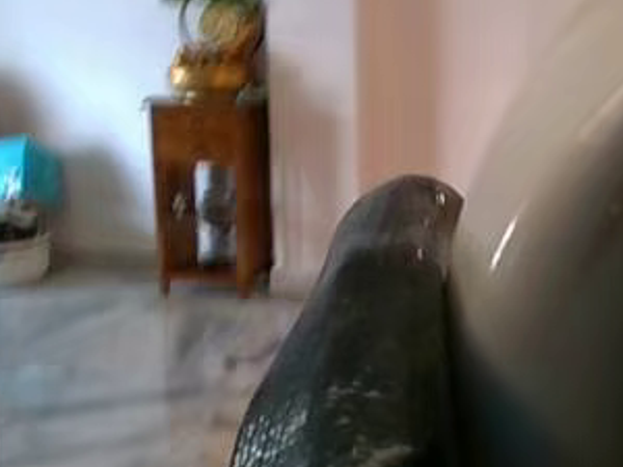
point (619,100) camera range - 5.8 centimeters
point (574,179) depth estimate - 5.9 centimeters
distance from camera to point (615,225) - 6.0 centimeters
